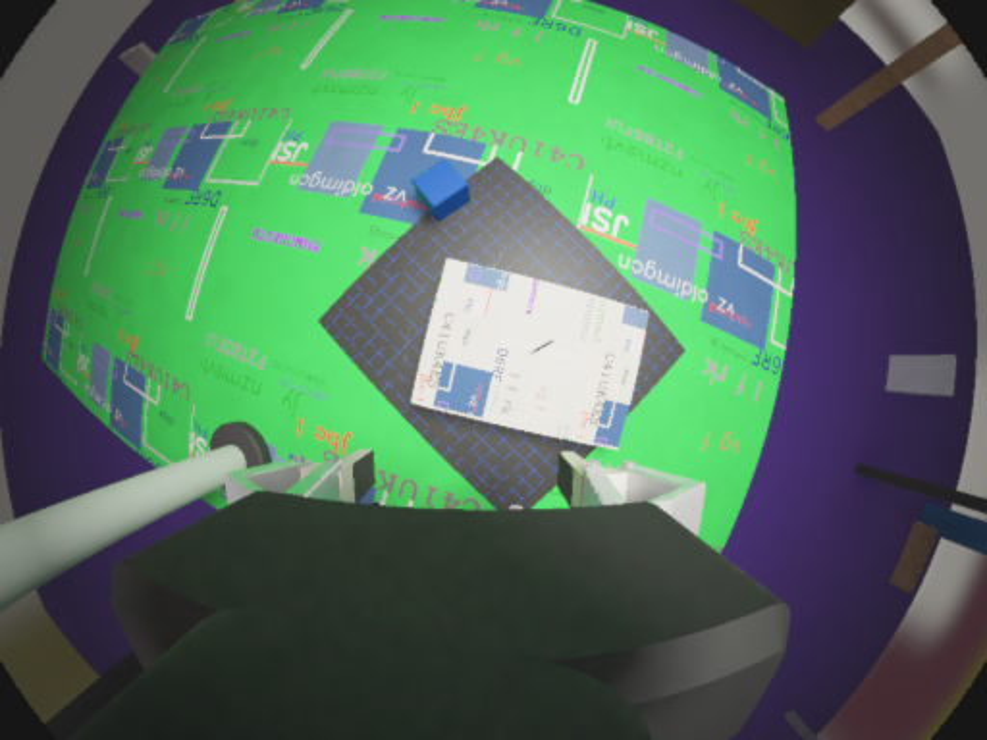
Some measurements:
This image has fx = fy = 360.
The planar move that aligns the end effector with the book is 36 millimetres to the right and 39 millimetres up.
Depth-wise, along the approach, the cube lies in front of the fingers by 139 millimetres.
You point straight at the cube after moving 32 millimetres to the left and 217 millimetres up.
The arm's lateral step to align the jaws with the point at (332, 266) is 154 millimetres to the left.
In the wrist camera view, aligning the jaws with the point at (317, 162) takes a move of 193 millimetres to the left and 295 millimetres up.
